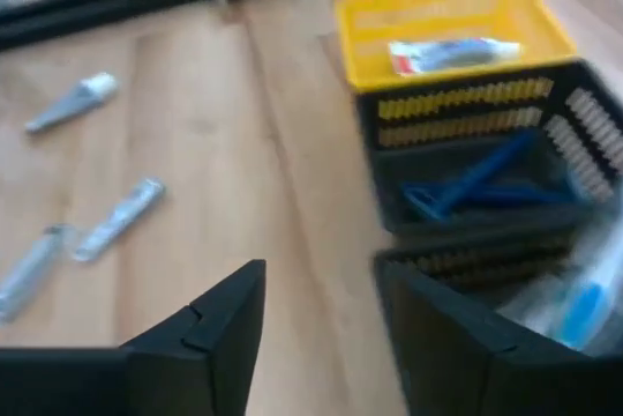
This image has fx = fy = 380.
**Question:** If you covered the left half of this photo with your hand, would most of the black basket near x=434, y=126 still be visible?
**Answer:** yes

**Question:** If the gripper visits the white toothpaste tube near x=96, y=88 and then comes home, is the homeward part of the trip rightward as seen from the wrist camera?
**Answer:** yes

**Question:** Compared with panning left, does panning the camera right carry less or more chance of the black basket near x=434, y=126 blocking the middle of the view?
**Answer:** more

